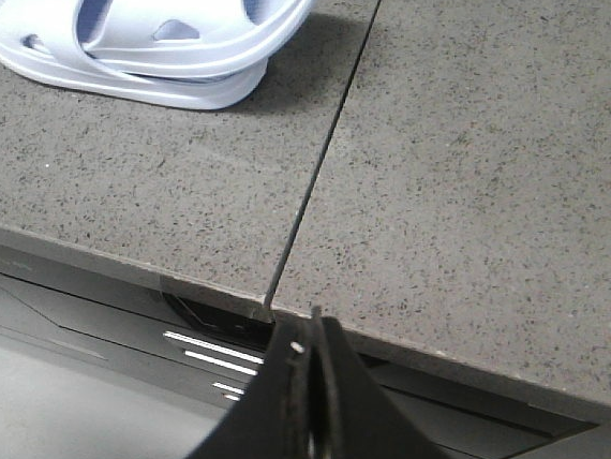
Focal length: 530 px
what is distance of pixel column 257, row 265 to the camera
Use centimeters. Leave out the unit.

31.3

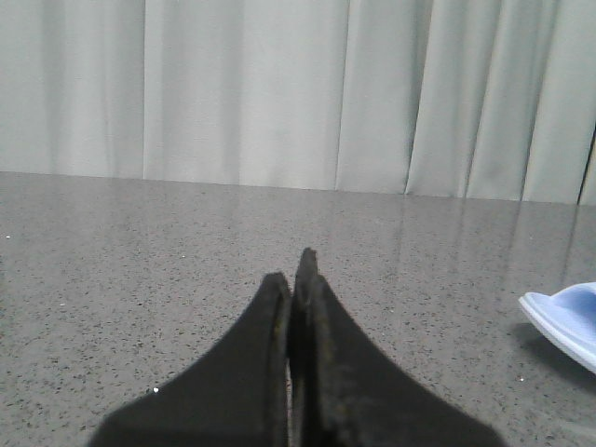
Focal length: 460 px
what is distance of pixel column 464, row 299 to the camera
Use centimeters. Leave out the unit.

39.9

